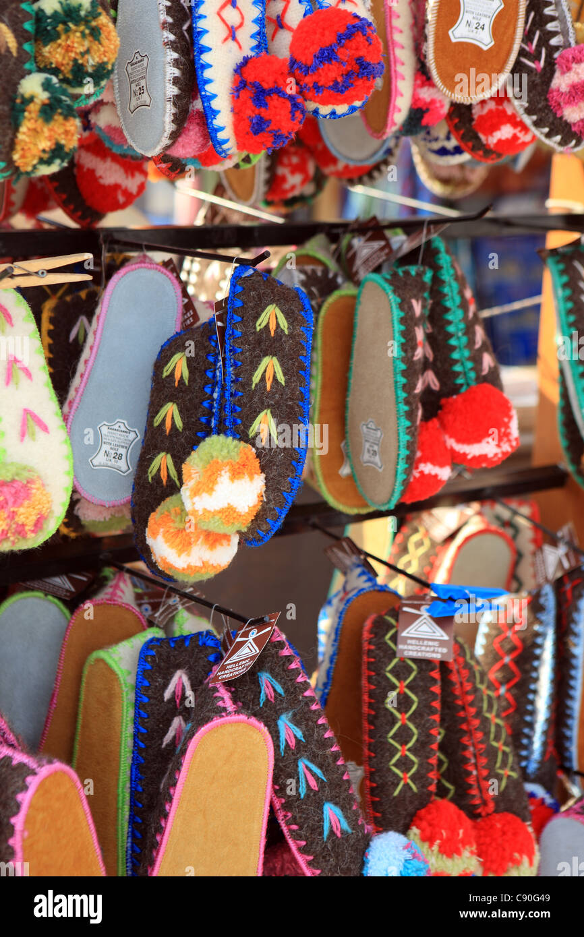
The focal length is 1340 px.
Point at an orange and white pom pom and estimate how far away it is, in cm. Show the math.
Pixel: (222, 485)
Edge pixels: (223, 436), (223, 533)
Size in the image = 533 - 436 = 97 px
Physical size ~ 7.0 cm
Distance = focal length * physical size / size in the image = 1340 * 7.0 / 97 = 96.7 cm
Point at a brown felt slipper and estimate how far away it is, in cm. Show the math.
Pixel: (386, 383)
Edge pixels: (377, 507), (396, 269)
Size in the image = sqrt((396 - 377)**2 + (507 - 269)**2) = 239 px
Physical size ~ 20.3 cm
Distance = focal length * physical size / size in the image = 1340 * 20.3 / 239 = 113.8 cm
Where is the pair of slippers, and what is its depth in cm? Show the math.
Pixel: (225, 431)
Edge pixels: (177, 577), (276, 279)
Size in the image = sqrt((276 - 177)**2 + (577 - 279)**2) = 314 px
Physical size ~ 23.5 cm
Distance = focal length * physical size / size in the image = 1340 * 23.5 / 314 = 100.3 cm
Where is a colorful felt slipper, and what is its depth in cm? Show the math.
Pixel: (268, 386)
Edge pixels: (259, 271), (274, 532)
Size in the image = sqrt((274 - 259)**2 + (532 - 271)**2) = 261 px
Physical size ~ 19.5 cm
Distance = focal length * physical size / size in the image = 1340 * 19.5 / 261 = 100.1 cm
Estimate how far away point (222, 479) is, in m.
0.956
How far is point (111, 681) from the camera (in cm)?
106.0
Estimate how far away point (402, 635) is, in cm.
116.5
